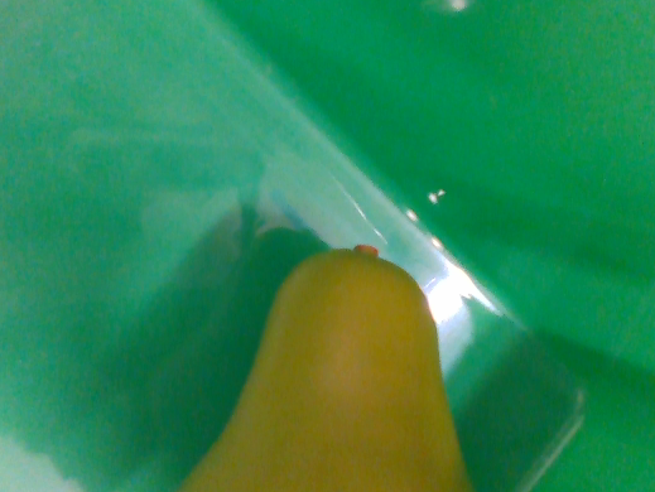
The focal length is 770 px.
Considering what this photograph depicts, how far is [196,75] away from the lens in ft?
0.524

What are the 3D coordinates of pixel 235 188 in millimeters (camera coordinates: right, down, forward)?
(-20, -12, 165)

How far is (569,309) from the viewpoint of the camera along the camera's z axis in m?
0.167

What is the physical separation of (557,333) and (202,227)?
86mm

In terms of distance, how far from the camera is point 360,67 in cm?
14.2

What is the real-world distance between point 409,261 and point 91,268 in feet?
0.231

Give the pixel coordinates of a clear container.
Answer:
(513, 385)

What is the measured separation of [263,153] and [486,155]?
0.166 feet

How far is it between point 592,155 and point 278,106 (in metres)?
0.071

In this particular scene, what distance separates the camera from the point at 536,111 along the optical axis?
0.118m

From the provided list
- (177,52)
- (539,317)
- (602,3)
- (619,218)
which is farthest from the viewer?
(539,317)

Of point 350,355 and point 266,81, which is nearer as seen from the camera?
point 350,355

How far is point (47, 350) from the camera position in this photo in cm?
15.6

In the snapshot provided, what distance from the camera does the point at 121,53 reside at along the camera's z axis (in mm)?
155

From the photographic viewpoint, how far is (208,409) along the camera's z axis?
16.7cm

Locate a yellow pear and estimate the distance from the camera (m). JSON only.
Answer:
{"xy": [342, 416], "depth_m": 0.122}

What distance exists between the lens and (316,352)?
0.130 m

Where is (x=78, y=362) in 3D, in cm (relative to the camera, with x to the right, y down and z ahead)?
(-5.1, 2.4, 15.8)

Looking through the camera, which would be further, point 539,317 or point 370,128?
point 539,317
